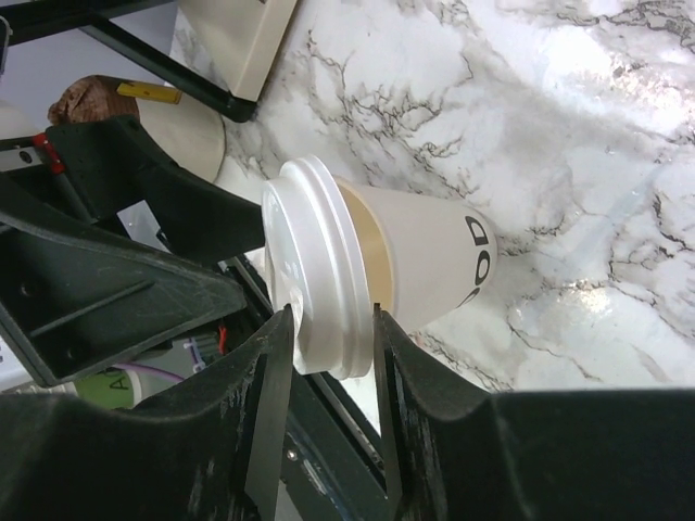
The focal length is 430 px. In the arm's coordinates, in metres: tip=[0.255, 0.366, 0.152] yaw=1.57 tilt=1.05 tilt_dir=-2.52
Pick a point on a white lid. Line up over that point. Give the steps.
White lid: pixel (315, 268)
Where the gripper would land: (335, 318)
Error right in the image ≈ -0.004 m
Error up in the image ≈ 0.018 m
Image right, in the arm's axes = (cos(yaw), sin(yaw)) = (cos(1.57), sin(1.57)) = (0.001, 1.000)
Image up, in the arm's axes = (-sin(yaw), cos(yaw)) = (-1.000, 0.001)
Move = error right × image right + error up × image up = -0.004 × (0.001, 1.000) + 0.018 × (-1.000, 0.001) = (-0.018, -0.004) m
Target = tip + move = (0.255, 0.366) + (-0.018, -0.004) = (0.237, 0.362) m
Distance to move = √((-0.018)² + (-0.004)²) = 0.018 m
Lined up to begin with (within 0.02 m)? 0.018 < 0.02, so yes
